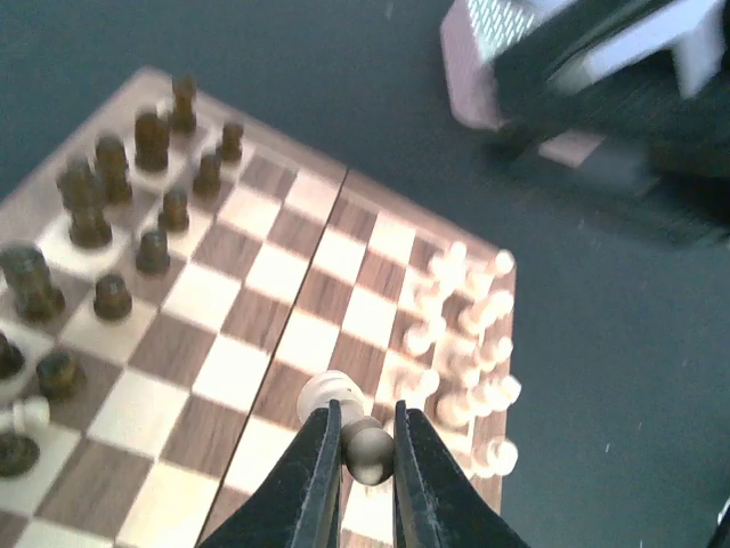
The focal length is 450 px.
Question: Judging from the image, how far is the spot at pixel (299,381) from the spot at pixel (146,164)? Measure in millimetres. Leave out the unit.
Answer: 142

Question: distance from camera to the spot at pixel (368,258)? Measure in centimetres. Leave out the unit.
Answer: 27.9

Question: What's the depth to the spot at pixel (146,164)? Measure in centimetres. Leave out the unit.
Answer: 23.9

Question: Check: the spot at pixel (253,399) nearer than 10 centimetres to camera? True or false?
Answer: False.

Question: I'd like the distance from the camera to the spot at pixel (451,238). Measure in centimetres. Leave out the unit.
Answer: 31.9

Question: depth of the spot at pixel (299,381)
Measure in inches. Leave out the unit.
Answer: 8.8

